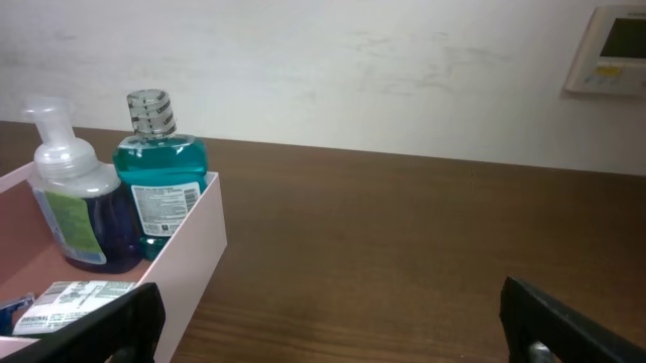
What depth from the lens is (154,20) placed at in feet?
1.829

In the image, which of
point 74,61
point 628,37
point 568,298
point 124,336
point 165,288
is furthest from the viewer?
point 74,61

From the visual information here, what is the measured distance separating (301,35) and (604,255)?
1.720 feet

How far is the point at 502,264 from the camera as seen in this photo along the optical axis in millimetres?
368

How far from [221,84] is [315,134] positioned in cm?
19.5

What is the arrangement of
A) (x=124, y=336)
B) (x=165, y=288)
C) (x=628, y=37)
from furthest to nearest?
(x=628, y=37), (x=165, y=288), (x=124, y=336)

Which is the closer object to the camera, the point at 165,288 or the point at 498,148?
the point at 165,288

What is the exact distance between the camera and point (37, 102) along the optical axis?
0.261m

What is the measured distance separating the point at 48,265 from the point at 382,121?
20.18 inches

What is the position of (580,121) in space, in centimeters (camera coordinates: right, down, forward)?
(45.3, -10.2, 56.3)

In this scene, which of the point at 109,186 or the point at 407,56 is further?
the point at 407,56

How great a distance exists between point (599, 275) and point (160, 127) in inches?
18.72

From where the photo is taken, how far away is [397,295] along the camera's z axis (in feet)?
1.056

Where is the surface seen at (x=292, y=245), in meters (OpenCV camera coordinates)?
(-0.032, 0.075, 0.379)

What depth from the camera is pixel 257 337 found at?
275mm

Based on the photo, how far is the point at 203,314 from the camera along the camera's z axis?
29.2cm

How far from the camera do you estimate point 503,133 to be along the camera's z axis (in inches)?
23.10

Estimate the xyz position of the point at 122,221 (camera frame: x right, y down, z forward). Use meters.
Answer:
(-0.185, 0.038, 0.305)

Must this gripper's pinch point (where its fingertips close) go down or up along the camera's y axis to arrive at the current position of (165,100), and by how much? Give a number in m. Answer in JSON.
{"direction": "up", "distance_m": 0.101}

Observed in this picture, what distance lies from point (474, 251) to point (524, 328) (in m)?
0.333

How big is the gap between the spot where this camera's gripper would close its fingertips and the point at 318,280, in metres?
0.249

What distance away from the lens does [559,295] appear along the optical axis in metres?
0.332

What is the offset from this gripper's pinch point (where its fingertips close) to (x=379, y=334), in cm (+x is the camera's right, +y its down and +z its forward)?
(5.1, 9.9, 18.8)

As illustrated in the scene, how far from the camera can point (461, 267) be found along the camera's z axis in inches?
14.24

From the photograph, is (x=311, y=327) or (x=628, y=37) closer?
(x=311, y=327)

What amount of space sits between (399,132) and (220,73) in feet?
1.126

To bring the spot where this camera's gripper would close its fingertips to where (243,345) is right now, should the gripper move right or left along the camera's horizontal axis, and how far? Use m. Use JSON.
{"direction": "left", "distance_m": 0.063}
